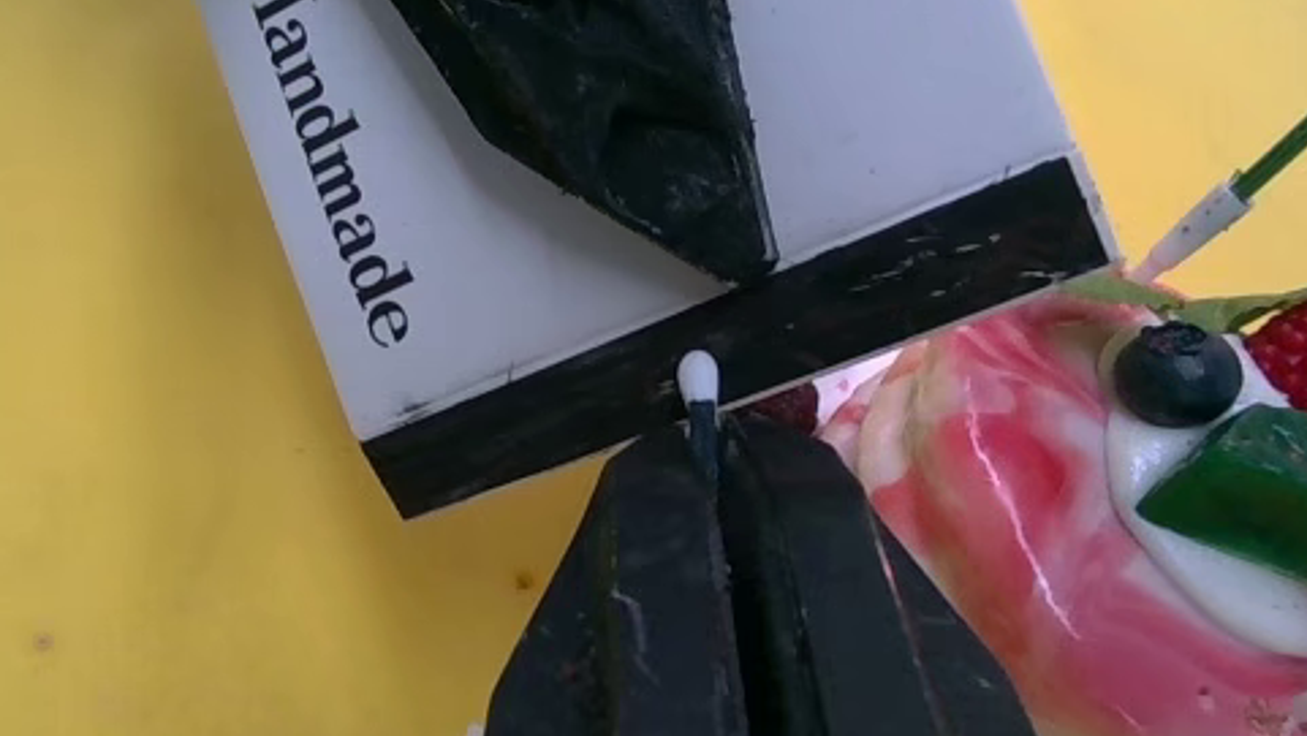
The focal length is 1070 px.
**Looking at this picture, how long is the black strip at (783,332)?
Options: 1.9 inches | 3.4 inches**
3.4 inches

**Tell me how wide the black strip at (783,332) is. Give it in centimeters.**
1.1 centimeters.

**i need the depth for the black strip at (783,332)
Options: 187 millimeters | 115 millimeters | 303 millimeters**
115 millimeters

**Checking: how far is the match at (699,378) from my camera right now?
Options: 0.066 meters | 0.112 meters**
0.112 meters

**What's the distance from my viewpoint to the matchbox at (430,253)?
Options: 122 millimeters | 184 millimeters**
122 millimeters

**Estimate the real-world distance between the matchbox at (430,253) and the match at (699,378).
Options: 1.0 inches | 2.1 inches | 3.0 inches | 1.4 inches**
1.4 inches

